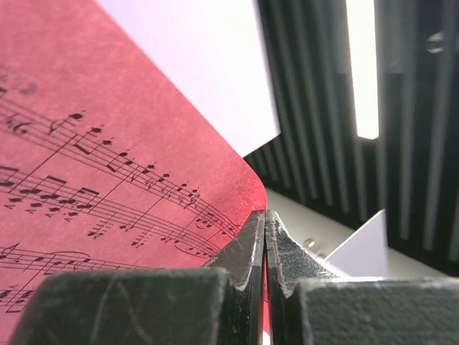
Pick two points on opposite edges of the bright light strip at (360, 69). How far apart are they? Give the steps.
Actual size ≈ 13.4 cm
Edges: (351, 70), (376, 68)
Size in the image = √((376 - 351)² + (70 - 68)²) = 25 px
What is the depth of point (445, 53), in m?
1.40
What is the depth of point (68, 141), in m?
0.09
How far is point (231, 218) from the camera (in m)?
0.16
